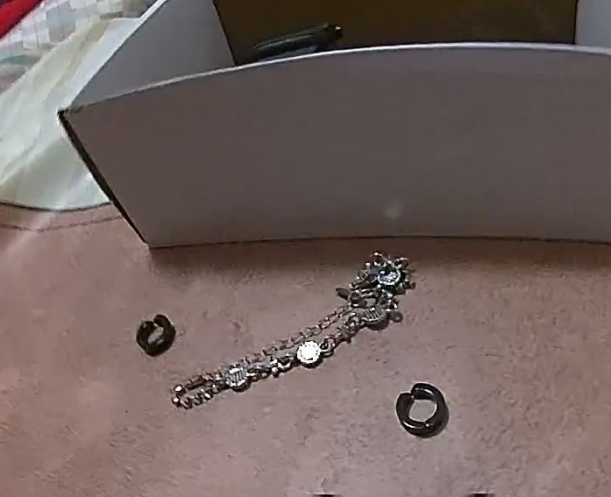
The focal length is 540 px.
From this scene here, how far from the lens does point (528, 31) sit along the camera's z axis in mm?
221

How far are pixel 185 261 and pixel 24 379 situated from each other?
0.256 ft

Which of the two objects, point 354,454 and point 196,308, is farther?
point 196,308

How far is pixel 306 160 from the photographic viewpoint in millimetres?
161

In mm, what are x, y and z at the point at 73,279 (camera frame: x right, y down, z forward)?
(-98, 8, 213)

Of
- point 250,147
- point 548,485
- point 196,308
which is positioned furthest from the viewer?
point 196,308

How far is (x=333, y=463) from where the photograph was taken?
13.2cm

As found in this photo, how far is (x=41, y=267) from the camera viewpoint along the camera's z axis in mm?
225

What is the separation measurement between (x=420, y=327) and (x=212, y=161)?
8.2 centimetres

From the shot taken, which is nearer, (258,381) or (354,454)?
(354,454)

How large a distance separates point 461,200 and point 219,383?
0.09 m

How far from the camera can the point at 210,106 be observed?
15.1 centimetres

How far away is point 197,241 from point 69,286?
0.200 ft

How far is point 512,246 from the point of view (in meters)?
0.17

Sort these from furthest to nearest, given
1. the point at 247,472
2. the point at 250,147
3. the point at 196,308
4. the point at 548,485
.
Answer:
the point at 196,308 > the point at 250,147 > the point at 247,472 > the point at 548,485

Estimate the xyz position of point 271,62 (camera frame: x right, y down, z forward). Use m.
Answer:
(-0.010, -0.049, 0.136)

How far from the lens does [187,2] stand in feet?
0.74

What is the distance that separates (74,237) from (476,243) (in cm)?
17.3

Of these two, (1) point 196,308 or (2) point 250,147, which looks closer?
(2) point 250,147

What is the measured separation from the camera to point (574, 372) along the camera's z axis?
131 mm

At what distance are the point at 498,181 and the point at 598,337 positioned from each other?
54mm

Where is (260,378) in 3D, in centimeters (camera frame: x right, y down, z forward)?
(-1.4, 3.8, 15.6)

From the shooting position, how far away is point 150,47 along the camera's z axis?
0.20 meters
